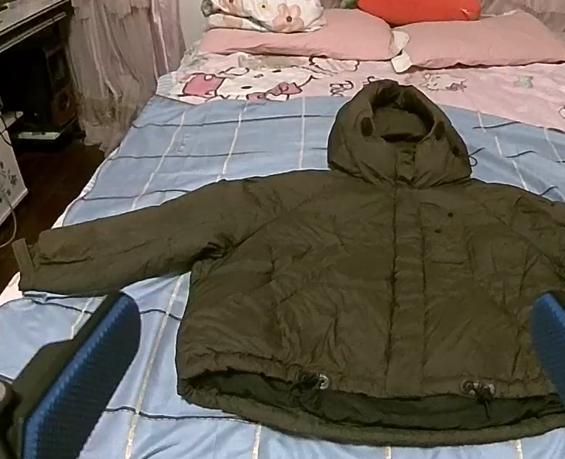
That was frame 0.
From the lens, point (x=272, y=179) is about 886 mm away.
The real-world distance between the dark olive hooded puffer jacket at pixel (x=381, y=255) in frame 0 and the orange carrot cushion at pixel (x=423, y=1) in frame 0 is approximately 1280 mm.
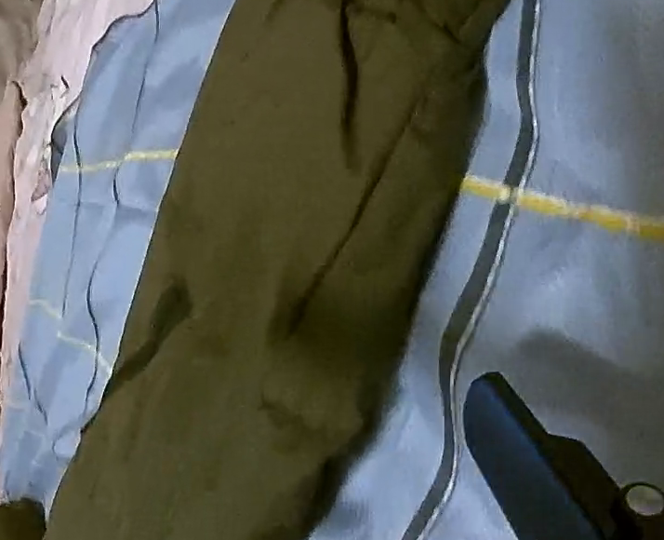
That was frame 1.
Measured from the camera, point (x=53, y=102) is 754 mm away.
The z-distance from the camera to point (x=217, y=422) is 184 mm.
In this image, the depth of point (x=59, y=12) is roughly 842 mm.
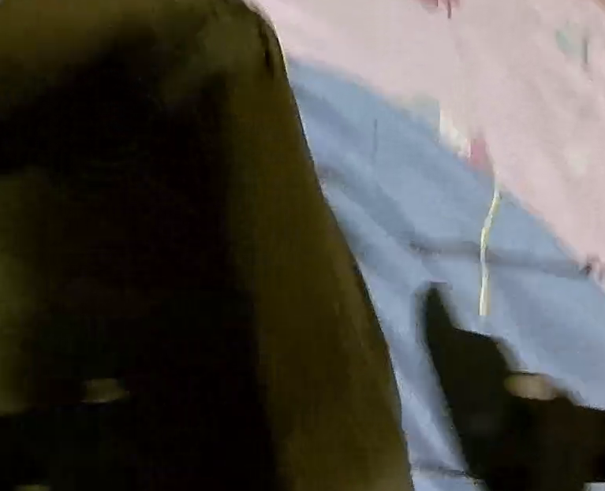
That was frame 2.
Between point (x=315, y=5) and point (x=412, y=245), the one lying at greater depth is point (x=315, y=5).
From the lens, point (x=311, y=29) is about 310 mm away.
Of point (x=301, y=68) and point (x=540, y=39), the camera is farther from point (x=540, y=39).
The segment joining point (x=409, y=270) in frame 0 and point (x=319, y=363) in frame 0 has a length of 224 mm.
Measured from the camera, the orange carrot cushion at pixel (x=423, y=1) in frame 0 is 1578 mm away.
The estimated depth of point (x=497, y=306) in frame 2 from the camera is 293 mm.
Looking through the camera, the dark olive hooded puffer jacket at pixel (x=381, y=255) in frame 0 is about 734 mm away.
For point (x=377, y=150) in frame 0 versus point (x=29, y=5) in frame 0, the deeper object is point (x=29, y=5) in frame 0.
